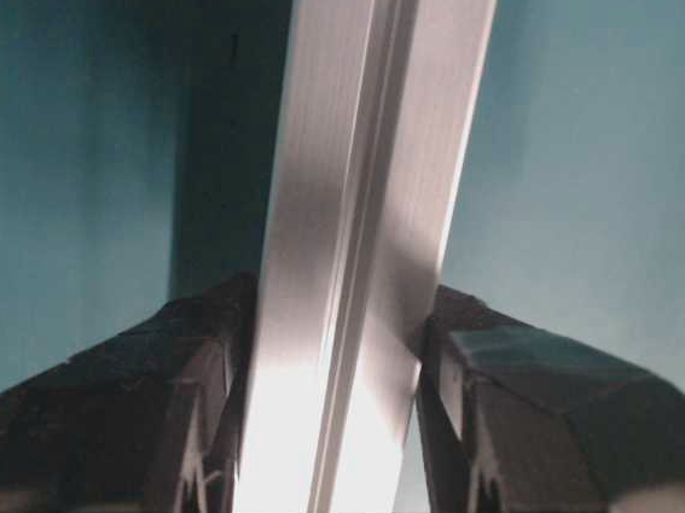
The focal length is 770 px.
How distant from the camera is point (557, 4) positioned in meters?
0.150

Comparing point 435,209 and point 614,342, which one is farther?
point 614,342

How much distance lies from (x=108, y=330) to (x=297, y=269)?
0.215 feet

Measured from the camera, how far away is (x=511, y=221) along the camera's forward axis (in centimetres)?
16.4

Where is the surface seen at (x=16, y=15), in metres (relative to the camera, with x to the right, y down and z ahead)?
(-0.063, -0.047, 0.147)

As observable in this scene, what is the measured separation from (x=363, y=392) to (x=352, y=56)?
0.055 meters

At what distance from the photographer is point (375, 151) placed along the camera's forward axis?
0.399 ft

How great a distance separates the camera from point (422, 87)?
0.117m

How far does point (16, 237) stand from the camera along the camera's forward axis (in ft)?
0.534

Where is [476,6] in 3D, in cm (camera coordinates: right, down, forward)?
(2.0, -3.7, 11.5)

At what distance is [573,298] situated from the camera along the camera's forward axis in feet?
0.559

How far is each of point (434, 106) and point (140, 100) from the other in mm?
66

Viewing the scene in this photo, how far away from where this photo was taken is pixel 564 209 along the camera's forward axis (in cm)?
16.4

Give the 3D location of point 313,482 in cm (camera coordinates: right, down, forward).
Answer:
(-0.5, 4.0, 13.6)

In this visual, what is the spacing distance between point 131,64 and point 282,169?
2.02 inches

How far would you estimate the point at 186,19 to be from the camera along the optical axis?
0.488 ft

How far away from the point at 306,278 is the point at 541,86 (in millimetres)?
67

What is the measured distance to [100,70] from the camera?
0.151 m

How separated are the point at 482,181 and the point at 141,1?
0.077 m

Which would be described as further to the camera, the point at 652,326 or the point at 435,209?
the point at 652,326
